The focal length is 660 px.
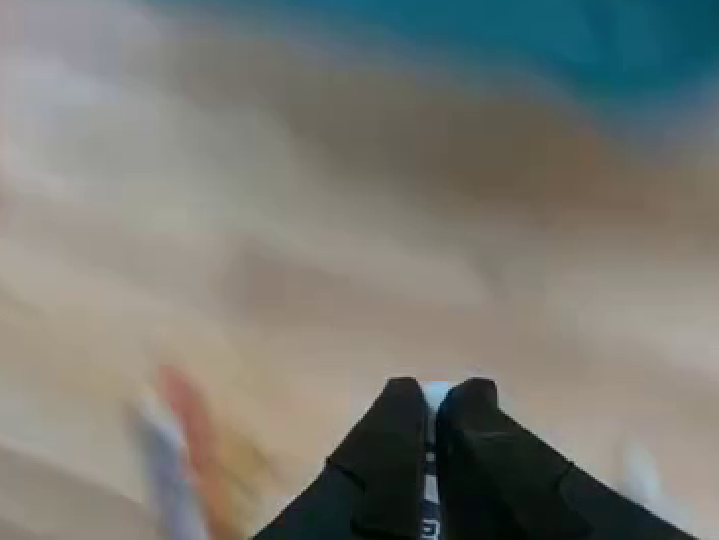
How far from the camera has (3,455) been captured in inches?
12.26

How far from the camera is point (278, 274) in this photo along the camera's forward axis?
0.237 m

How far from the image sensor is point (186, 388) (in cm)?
26.4

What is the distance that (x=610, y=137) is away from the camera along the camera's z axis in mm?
190

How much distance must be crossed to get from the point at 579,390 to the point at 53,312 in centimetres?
20.9

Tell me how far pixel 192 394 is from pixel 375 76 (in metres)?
0.142

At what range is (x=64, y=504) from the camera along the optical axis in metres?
0.308

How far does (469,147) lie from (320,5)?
6.1cm

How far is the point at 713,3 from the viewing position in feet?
0.544

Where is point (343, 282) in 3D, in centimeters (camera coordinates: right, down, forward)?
(-0.5, 0.5, 23.0)

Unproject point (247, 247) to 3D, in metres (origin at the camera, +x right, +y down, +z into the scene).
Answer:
(-0.040, -0.008, 0.238)

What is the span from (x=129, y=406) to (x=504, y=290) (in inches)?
6.48

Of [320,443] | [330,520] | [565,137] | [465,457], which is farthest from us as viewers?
[320,443]

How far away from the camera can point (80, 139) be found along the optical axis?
247 mm

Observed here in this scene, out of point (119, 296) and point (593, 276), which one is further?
point (119, 296)

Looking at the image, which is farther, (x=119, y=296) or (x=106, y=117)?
(x=119, y=296)

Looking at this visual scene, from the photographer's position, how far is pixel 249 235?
0.775 feet

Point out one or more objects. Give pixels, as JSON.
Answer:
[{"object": "pale crayon", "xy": [430, 538]}]
